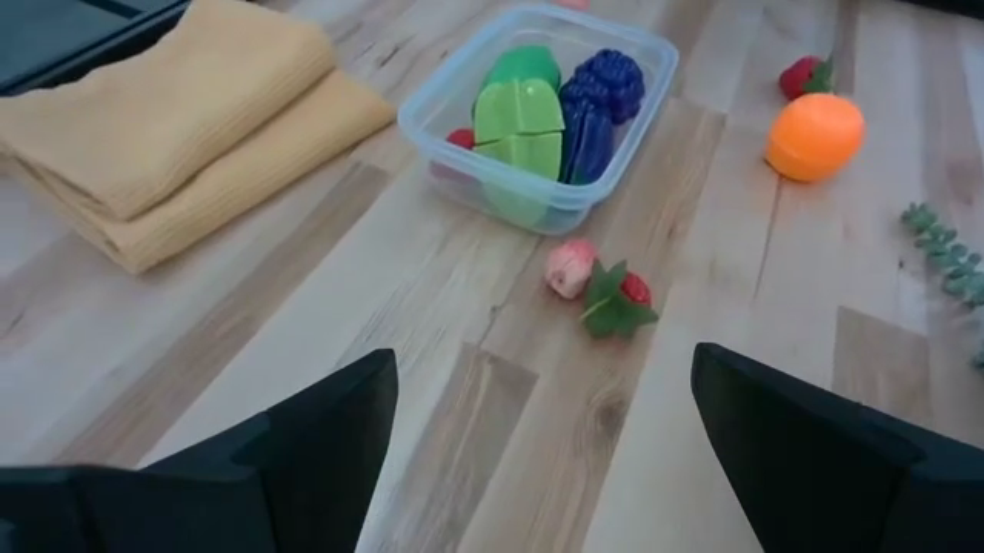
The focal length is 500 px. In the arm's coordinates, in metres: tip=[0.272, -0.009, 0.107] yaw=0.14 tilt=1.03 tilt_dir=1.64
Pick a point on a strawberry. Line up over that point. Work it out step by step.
Strawberry: at (807, 77)
Going straight down, the gripper lands at: (491, 509)
Offset right in the picture ~ 0.231 m
Offset up in the picture ~ 0.294 m
Picture right, in the arm's axes = (cos(yaw), sin(yaw)) = (cos(0.14), sin(0.14)) = (0.990, 0.140)
Picture up, in the arm's axes = (-sin(yaw), cos(yaw)) = (-0.140, 0.990)
Move = offset right * picture right + offset up * picture up = 0.231 * (0.990, 0.140) + 0.294 * (-0.140, 0.990) = (0.188, 0.323) m
Goal = tip + move = (0.272, -0.009) + (0.188, 0.323) = (0.460, 0.314) m
Length of the move = sqrt(0.188**2 + 0.323**2) = 0.374 m
Already lined up (within 0.02 m)? 0.374 >= 0.02, so no
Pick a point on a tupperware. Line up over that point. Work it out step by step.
Tupperware: at (541, 205)
Going straight down, the gripper lands at: (491, 509)
Offset right in the picture ~ 0.021 m
Offset up in the picture ~ 0.136 m
Picture right, in the arm's axes = (cos(yaw), sin(yaw)) = (cos(0.14), sin(0.14)) = (0.990, 0.140)
Picture up, in the arm's axes = (-sin(yaw), cos(yaw)) = (-0.140, 0.990)
Move = offset right * picture right + offset up * picture up = 0.021 * (0.990, 0.140) + 0.136 * (-0.140, 0.990) = (0.002, 0.138) m
Goal = tip + move = (0.272, -0.009) + (0.002, 0.138) = (0.274, 0.129) m
Length of the move = sqrt(0.002**2 + 0.138**2) = 0.138 m
Already lined up (within 0.02 m)? 0.138 >= 0.02, so no
